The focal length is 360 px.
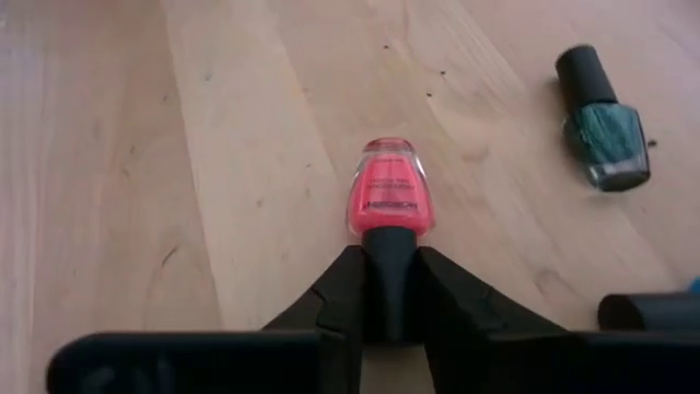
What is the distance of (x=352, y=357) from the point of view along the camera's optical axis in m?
0.064

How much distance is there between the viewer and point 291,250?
0.302ft

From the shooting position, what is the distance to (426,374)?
0.086 metres

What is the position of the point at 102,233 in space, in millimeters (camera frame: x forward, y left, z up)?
(92, 66, -9)

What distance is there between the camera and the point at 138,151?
4.03 inches

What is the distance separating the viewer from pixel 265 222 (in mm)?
95

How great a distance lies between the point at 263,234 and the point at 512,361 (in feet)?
0.212

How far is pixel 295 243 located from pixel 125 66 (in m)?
0.084

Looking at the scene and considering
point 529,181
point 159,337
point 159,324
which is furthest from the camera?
point 529,181

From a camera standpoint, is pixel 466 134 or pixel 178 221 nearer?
pixel 178 221

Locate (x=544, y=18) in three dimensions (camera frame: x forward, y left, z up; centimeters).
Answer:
(14.1, -7.8, 7.3)

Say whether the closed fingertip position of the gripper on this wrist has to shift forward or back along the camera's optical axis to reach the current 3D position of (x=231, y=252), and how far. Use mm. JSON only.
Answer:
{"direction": "back", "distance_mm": 19}

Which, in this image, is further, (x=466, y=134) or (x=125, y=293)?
(x=466, y=134)

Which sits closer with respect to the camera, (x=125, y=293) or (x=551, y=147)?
(x=125, y=293)

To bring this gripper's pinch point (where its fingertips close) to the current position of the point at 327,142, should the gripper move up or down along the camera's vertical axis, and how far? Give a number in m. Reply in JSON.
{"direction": "up", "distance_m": 0.036}

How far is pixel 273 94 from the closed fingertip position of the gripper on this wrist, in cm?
6.4

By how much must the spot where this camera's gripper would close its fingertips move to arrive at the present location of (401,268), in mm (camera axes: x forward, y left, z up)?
(-18, -2, 1)

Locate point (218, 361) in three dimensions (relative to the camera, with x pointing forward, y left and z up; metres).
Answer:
(0.036, 0.014, -0.016)

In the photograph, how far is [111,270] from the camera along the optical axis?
0.089 metres

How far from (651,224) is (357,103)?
0.098m

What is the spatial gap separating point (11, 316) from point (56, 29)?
0.094 metres

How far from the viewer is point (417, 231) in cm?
9.7

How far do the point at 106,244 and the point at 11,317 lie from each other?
2.5 cm

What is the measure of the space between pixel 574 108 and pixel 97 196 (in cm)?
15.1

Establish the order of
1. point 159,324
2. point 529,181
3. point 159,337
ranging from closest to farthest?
point 159,337 < point 159,324 < point 529,181

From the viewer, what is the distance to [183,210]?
9.5 centimetres

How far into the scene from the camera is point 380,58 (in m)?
0.125
